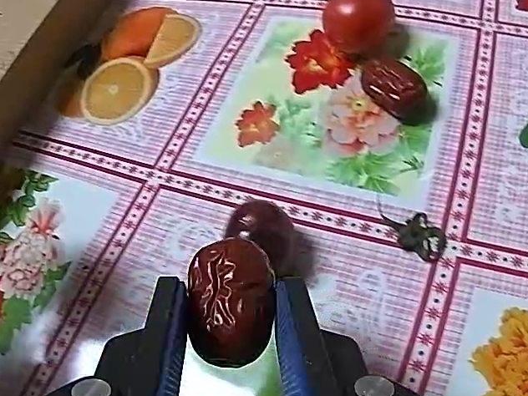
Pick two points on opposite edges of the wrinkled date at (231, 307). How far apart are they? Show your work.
True span ≈ 3.1 cm
Endpoints: (231, 238), (231, 366)
Span in pixels = 366 − 238 = 128 px
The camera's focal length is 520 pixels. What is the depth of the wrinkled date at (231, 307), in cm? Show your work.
Depth = focal length × true span / span in pixels = 520 × 3.1 / 128 = 12.6 cm
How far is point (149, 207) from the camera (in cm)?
21.2
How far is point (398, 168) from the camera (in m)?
0.19
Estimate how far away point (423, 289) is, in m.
0.16
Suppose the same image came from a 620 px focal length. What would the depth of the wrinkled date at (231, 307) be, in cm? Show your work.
Depth = focal length × true span / span in pixels = 620 × 3.1 / 128 = 15.0 cm
